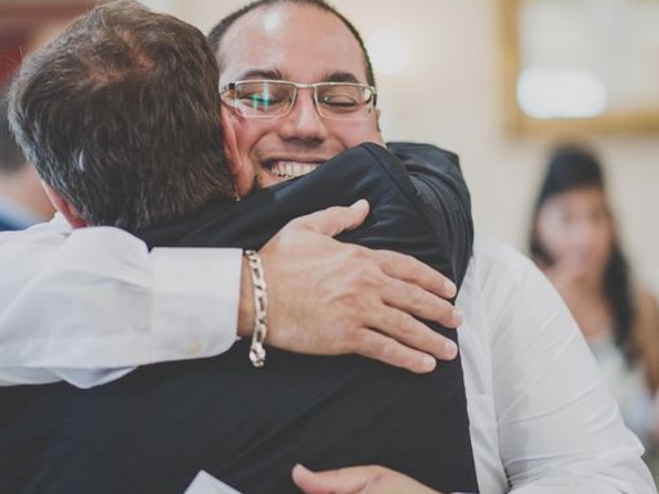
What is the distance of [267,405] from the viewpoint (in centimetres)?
101

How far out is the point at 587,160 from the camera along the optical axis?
11.0 feet

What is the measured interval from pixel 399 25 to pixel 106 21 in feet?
13.6

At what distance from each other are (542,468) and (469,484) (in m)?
0.23

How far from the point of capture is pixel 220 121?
113 centimetres

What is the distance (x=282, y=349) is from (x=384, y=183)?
24 centimetres

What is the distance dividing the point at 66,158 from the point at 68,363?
0.25m

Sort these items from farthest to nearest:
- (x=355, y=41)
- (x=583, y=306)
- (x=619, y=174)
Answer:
(x=619, y=174)
(x=583, y=306)
(x=355, y=41)

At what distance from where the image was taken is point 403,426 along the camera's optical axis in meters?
1.05

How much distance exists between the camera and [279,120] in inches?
62.5

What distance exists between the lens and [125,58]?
1.05 m

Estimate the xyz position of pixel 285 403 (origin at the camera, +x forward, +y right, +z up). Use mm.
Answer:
(1010, -50, -178)

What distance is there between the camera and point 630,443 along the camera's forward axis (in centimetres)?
133

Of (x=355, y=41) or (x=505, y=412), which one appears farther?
(x=355, y=41)

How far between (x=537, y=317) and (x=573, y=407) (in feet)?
0.51

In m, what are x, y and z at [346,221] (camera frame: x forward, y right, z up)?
(1.10, 0.02, 0.03)

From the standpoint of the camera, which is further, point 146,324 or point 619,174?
point 619,174

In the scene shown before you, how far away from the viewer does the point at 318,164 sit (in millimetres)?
1600

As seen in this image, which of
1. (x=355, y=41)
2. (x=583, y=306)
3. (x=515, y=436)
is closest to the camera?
(x=515, y=436)

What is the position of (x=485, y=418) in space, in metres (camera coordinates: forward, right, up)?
(1.38, 0.24, -0.27)

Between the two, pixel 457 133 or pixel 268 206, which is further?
pixel 457 133

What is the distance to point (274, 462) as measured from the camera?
102 centimetres

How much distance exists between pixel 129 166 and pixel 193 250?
13cm
